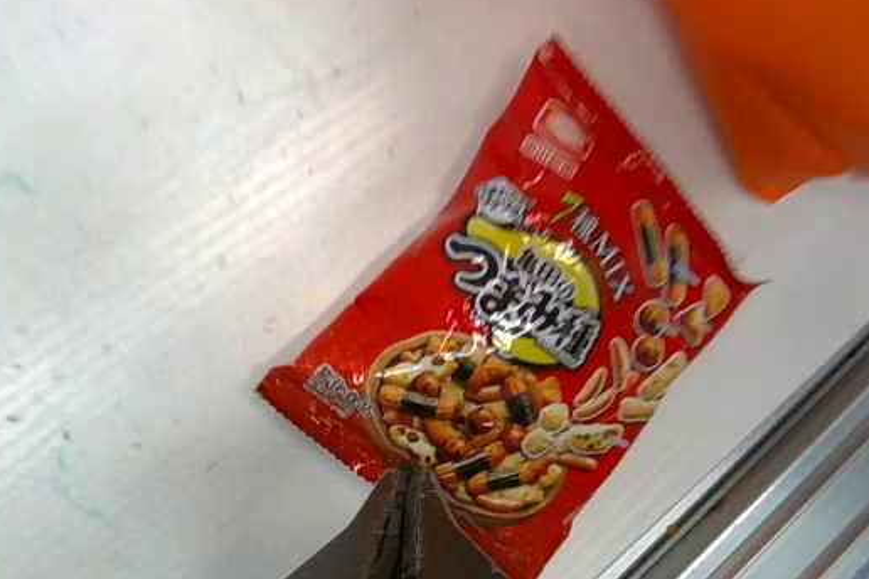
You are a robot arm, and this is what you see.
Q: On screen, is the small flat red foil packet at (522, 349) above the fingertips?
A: yep
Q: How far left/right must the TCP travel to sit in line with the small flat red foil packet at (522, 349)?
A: right: 32 millimetres
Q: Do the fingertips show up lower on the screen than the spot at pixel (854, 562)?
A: nope
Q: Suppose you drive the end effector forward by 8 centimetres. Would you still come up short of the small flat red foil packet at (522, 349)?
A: nope
